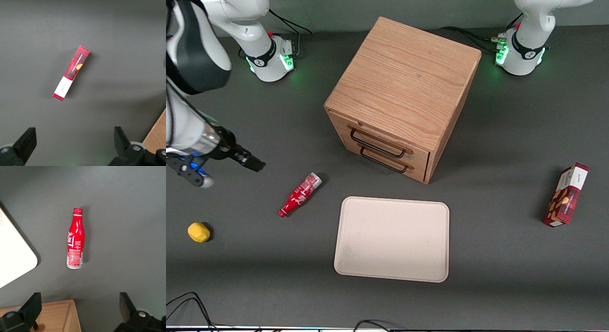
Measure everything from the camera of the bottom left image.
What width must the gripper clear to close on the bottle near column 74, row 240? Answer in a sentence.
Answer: I'd put it at 0.052 m.
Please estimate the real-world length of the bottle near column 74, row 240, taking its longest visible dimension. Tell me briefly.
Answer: About 0.186 m.
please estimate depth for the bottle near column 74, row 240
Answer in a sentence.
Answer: I'd estimate 0.399 m.
